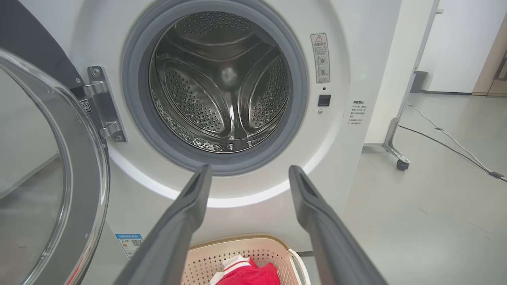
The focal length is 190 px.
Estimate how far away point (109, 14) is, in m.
0.280
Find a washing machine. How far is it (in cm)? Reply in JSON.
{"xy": [268, 72], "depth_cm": 67.7}
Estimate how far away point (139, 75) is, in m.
0.341
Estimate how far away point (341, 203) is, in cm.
46.8
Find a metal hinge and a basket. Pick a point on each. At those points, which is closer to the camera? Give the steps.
Metal hinge: pixel (106, 121), depth ≈ 36.0 cm
Basket: pixel (206, 258), depth ≈ 48.6 cm
Depths: 36.0 < 48.6
Answer: metal hinge
